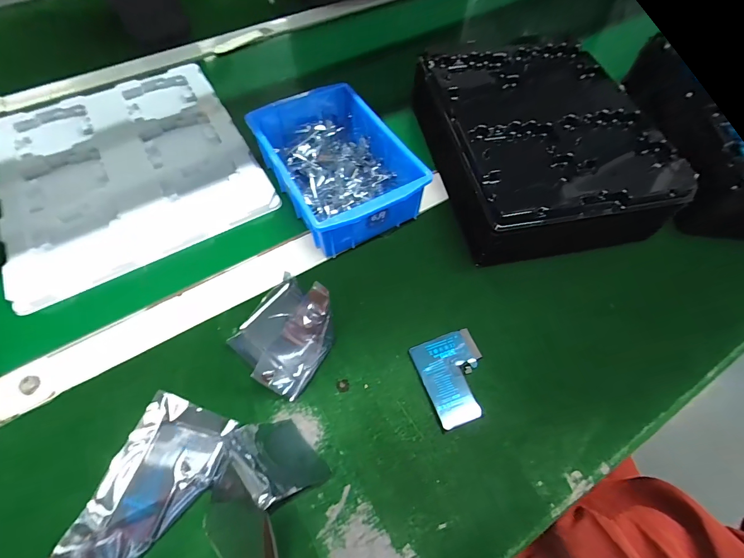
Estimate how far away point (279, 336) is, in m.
0.292
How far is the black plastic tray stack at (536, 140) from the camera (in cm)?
41.0
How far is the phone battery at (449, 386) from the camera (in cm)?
31.4
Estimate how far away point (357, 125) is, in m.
0.369
